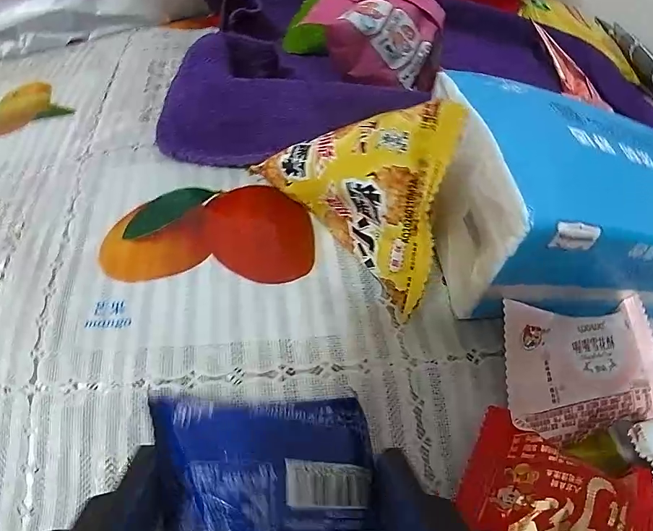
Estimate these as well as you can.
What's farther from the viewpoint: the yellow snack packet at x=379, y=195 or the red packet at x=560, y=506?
The yellow snack packet
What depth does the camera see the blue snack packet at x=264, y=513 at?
8.9 cm
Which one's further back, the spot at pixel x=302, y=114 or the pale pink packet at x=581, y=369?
The spot at pixel x=302, y=114
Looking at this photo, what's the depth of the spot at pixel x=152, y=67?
24.9 cm
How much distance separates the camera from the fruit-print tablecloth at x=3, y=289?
13.8 cm
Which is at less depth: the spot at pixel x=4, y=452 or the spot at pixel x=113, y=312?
The spot at pixel x=4, y=452
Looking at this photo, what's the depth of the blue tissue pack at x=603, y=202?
12.3 cm
